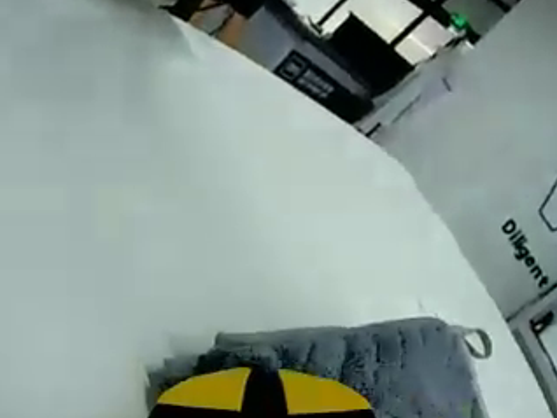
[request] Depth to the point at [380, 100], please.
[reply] Estimated at 242.7 centimetres.
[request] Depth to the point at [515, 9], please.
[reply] Estimated at 211.7 centimetres.
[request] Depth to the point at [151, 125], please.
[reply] Estimated at 24.5 centimetres.
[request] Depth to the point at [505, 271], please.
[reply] Estimated at 218.1 centimetres.
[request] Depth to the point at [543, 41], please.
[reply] Estimated at 202.5 centimetres.
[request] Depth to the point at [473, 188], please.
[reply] Estimated at 237.4 centimetres.
